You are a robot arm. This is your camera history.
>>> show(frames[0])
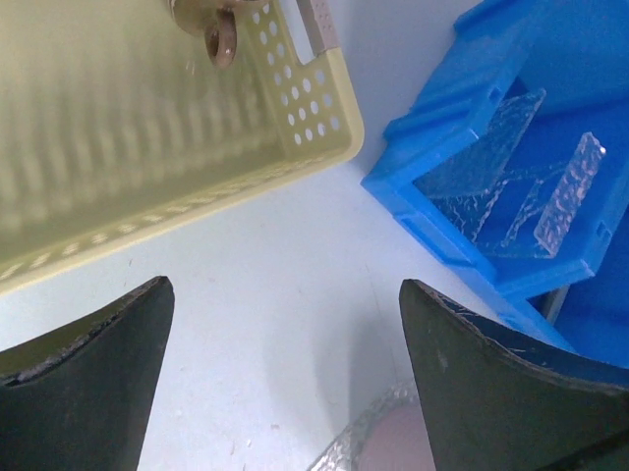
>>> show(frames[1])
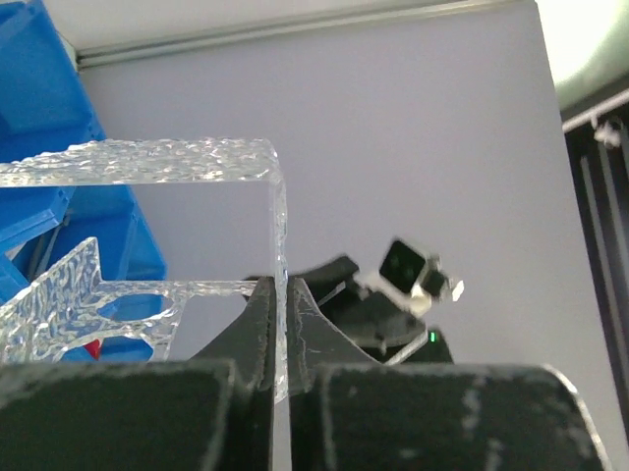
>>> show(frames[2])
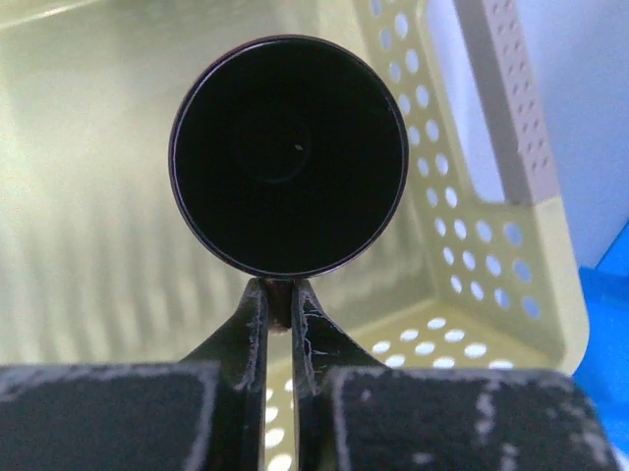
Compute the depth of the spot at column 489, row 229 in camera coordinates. Depth: 6.6 inches.
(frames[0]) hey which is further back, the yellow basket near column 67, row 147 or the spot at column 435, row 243 The spot at column 435, row 243 is more distant.
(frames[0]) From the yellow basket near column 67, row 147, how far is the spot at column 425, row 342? I'd say 9.5 inches.
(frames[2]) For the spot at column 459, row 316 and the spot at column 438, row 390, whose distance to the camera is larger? That would be the spot at column 459, row 316.
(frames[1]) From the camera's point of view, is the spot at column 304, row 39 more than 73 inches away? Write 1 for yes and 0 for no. 0
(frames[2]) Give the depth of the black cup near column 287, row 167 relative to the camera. Depth: 6.3 inches.
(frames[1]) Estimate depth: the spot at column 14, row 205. Roughly 16.2 inches from the viewpoint.
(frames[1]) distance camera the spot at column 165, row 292 That's 8.2 inches.
